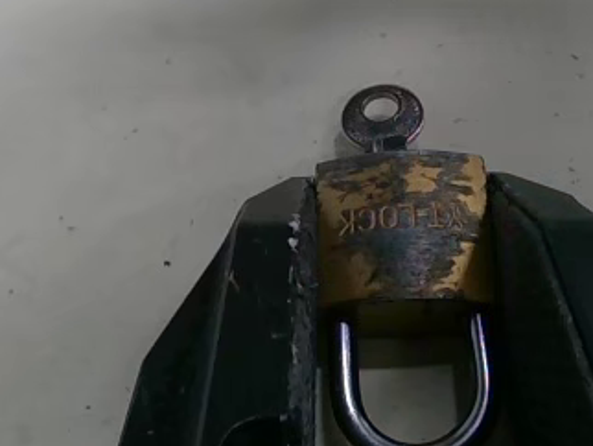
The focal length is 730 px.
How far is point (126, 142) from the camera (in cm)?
11.3
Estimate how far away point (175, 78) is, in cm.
12.0
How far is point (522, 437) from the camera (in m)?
0.077
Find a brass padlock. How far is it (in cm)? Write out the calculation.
Position in the image: (402, 212)
Edges: (322, 282), (489, 276)
Apparent size = √((489 - 322)² + (282 - 276)²) = 167 px
Actual size ≈ 2.0 cm
Distance = focal length · actual size / apparent size = 730 · 2.0 / 167 = 8.7 cm
